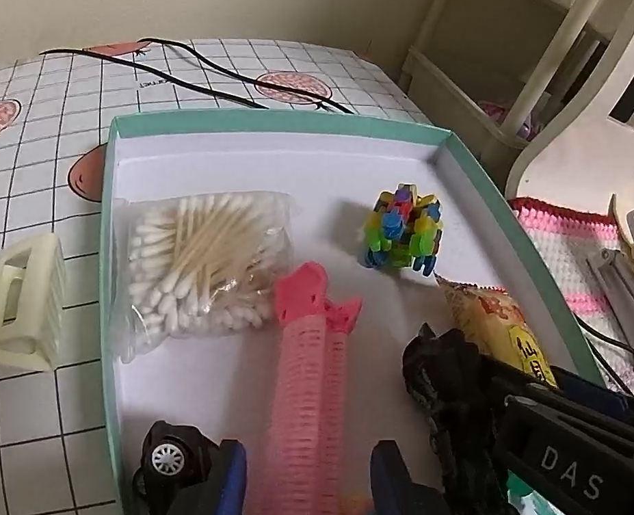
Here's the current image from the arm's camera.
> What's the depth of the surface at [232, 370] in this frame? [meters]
0.163 m
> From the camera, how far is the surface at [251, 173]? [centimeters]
24.4 cm
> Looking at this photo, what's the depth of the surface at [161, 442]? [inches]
4.2 in
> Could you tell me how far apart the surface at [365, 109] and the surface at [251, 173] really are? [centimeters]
16.0 cm
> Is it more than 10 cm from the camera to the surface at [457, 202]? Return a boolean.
true
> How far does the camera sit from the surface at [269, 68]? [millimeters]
368 mm
